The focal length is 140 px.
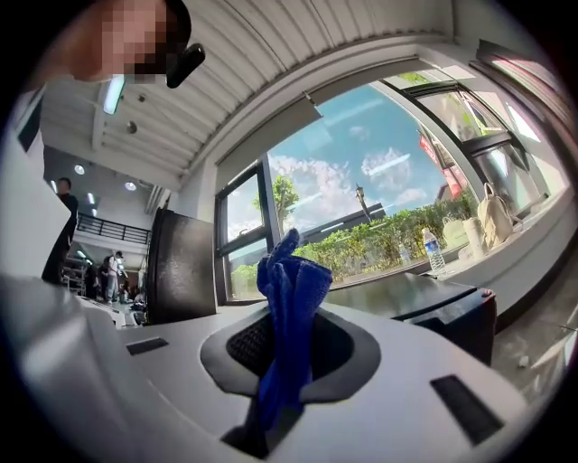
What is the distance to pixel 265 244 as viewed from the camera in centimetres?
132.6

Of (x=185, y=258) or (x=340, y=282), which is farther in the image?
(x=340, y=282)

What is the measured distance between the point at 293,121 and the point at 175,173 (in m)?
2.688

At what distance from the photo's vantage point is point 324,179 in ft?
3.958

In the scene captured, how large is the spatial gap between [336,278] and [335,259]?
0.146m

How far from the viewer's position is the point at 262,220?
4.241ft

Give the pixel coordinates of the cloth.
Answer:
[286,316]

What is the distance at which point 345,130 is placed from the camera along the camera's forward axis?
1214mm

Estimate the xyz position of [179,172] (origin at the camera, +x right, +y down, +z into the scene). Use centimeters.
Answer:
(-241.9, -129.3, 227.2)

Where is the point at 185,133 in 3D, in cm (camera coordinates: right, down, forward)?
(-179.0, -166.4, 162.3)

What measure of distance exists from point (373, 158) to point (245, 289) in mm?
1810

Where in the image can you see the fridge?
[433, 302]

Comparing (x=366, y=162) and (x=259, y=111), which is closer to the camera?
(x=366, y=162)

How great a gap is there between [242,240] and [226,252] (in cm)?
36.5

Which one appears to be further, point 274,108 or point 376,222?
point 274,108

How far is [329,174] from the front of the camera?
3.925 ft

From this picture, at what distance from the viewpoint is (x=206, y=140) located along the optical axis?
188.5 cm

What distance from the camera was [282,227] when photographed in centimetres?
131.5

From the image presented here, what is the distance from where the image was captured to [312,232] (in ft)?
3.778
